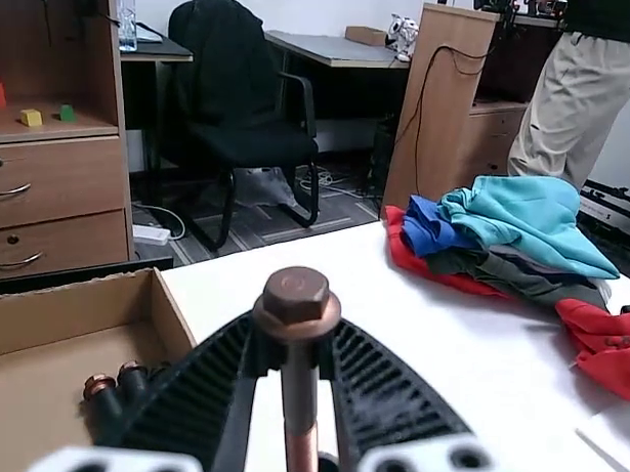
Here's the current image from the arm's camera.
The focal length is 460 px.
Question: Please compare point <250, 162> and point <516, 207> and say which is nearer to the camera.
Answer: Point <516, 207>

Question: Please compare point <279, 132> and point <354, 230> and say which is nearer to the camera.
Answer: Point <354, 230>

Question: Please compare point <122, 318> and point <278, 90> and say which is nearer to the camera.
Answer: Point <122, 318>

Question: Tell me the distance from the viewpoint to point <78, 378>. A rough figure will do.
Answer: 34 centimetres

